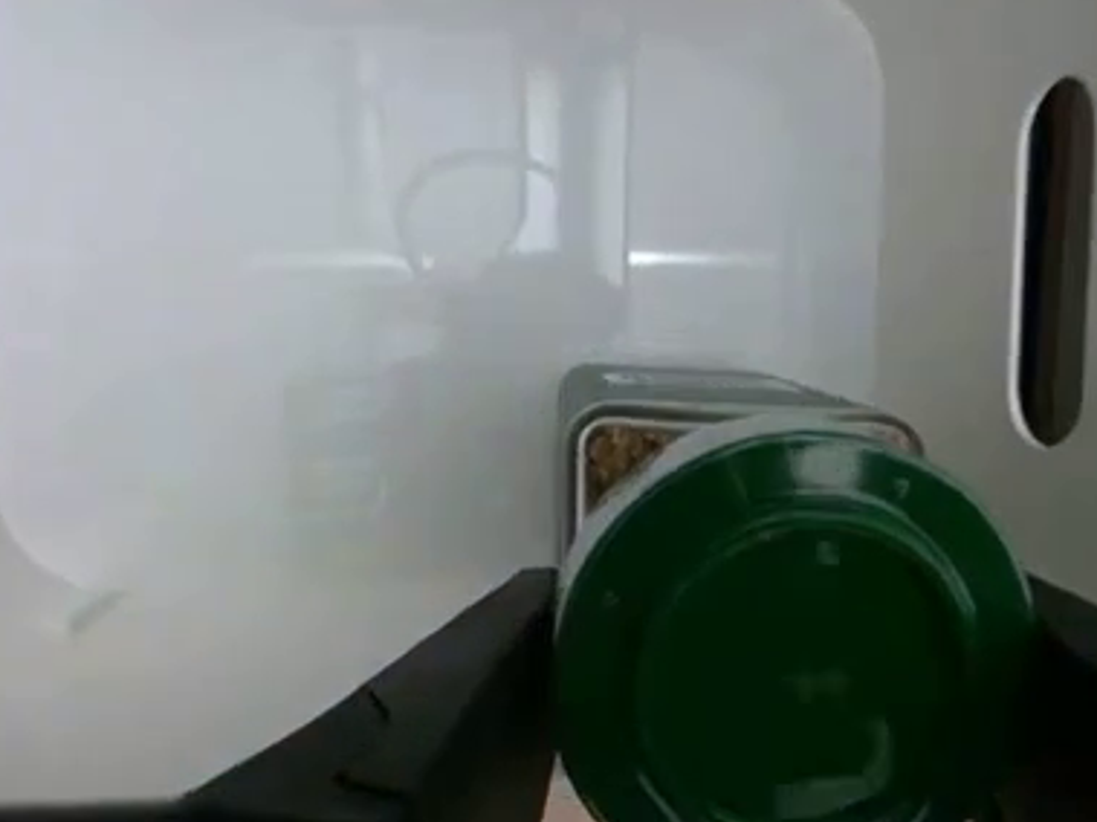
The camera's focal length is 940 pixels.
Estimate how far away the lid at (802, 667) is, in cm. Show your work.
Actual size ≈ 4.1 cm
Endpoints: (560, 651), (1016, 682)
Size in pixels = sqrt((1016 - 560)^2 + (682 - 651)^2) = 457 px
Distance from the camera = focal length * actual size / size in pixels = 940 * 4.1 / 457 = 8.4 cm
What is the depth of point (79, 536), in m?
0.18
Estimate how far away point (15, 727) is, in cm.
18.8
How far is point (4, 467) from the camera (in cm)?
18.0
